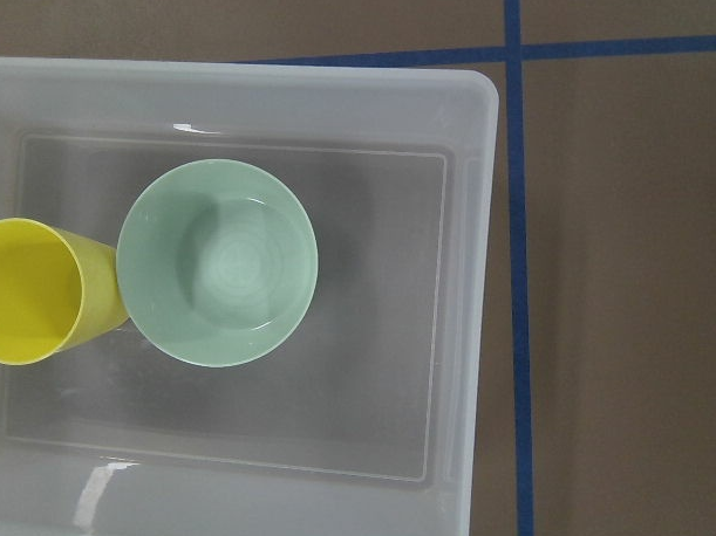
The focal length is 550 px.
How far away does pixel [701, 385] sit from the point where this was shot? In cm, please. In this image, the depth of pixel [701, 385] is roughly 32.8 centimetres.
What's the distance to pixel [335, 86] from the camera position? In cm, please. The range from the camera to pixel [335, 86] is 26.4 centimetres.
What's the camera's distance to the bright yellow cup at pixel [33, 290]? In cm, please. The distance between the lens and the bright yellow cup at pixel [33, 290] is 32.9 centimetres.
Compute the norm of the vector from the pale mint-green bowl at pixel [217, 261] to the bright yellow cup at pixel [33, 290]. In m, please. The estimated distance from the bright yellow cup at pixel [33, 290] to the pale mint-green bowl at pixel [217, 261] is 0.109 metres.
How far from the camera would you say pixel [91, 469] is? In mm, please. Pixel [91, 469] is at a depth of 356 millimetres.
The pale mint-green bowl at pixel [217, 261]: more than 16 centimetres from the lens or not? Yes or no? Yes.
